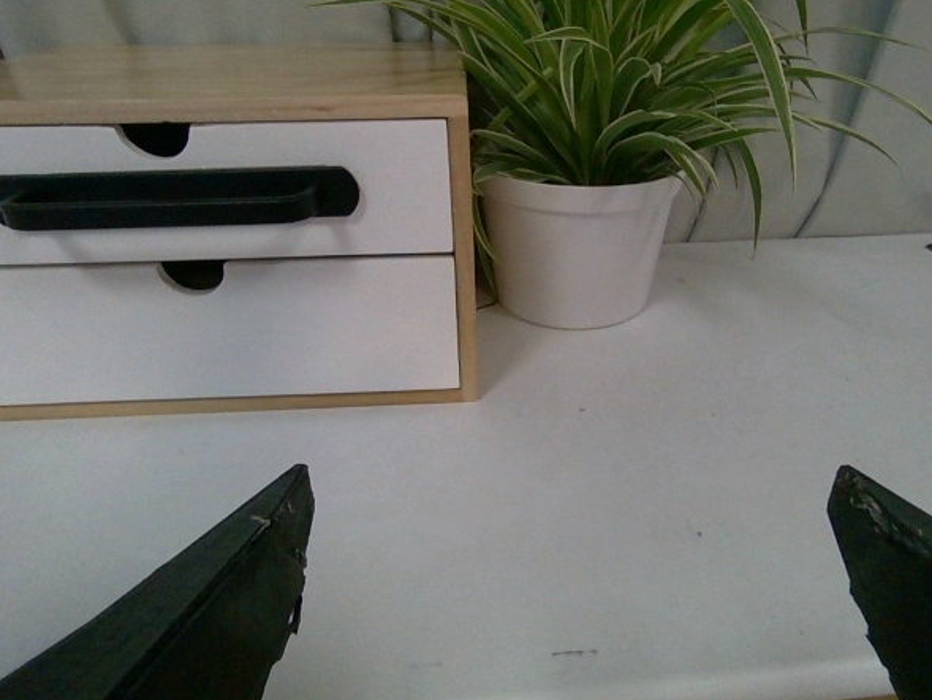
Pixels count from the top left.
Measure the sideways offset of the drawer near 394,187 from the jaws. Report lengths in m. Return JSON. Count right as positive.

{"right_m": -0.073}

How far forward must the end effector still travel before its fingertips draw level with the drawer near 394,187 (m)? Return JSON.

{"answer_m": 0.281}

